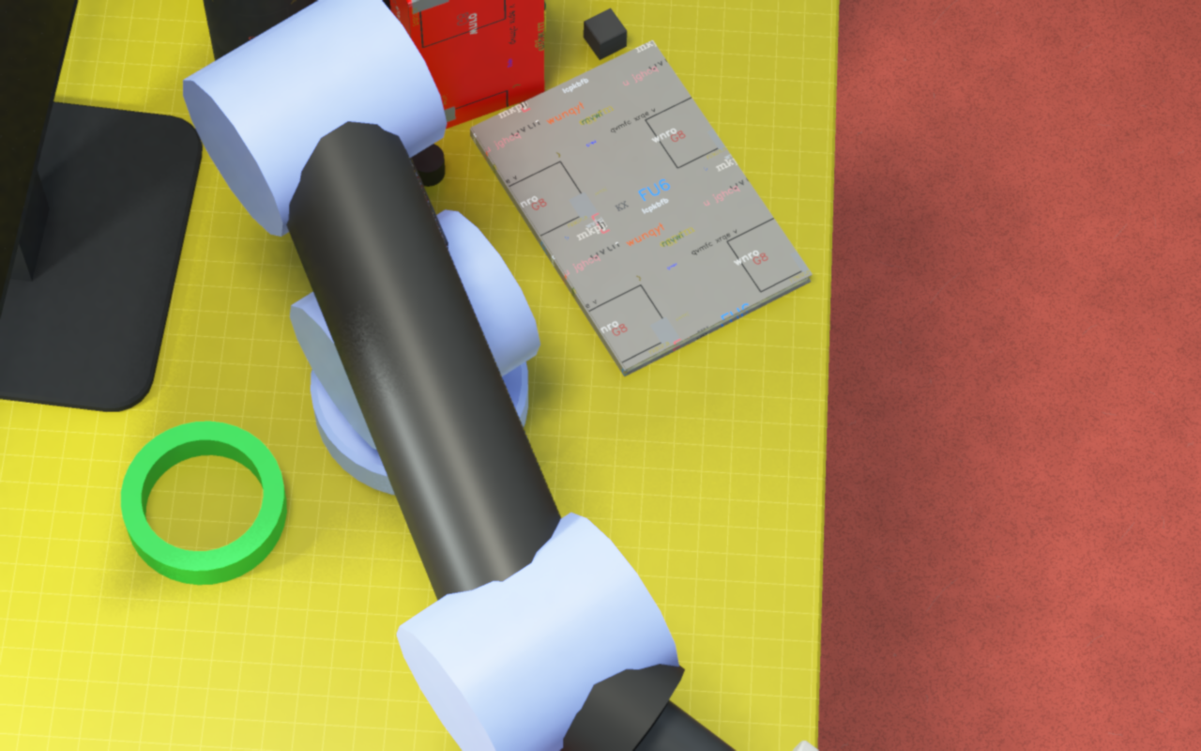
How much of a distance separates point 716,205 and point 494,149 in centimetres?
15.4

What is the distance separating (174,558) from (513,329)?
0.256 m

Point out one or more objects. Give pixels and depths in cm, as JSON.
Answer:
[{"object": "cap", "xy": [430, 165], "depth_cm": 190.4}, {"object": "block", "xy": [605, 34], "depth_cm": 194.9}]

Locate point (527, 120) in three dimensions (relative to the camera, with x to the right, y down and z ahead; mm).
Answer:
(-49, -171, 1931)

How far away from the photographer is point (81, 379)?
1842 mm

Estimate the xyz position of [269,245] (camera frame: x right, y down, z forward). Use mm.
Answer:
(-219, -86, 1898)

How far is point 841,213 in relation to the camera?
2845 mm

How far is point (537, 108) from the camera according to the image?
1.935m

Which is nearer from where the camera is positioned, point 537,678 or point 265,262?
point 537,678

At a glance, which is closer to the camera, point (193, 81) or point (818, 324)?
point (193, 81)

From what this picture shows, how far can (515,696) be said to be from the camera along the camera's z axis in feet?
4.935

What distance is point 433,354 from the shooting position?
5.174 feet

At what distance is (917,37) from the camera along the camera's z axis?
2.937 m

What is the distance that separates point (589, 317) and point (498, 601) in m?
0.383

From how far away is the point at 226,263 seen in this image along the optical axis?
6.207 feet

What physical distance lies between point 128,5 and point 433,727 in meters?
0.567

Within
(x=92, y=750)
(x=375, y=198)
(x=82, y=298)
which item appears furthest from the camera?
(x=82, y=298)

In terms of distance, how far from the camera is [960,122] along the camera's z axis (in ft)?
9.493
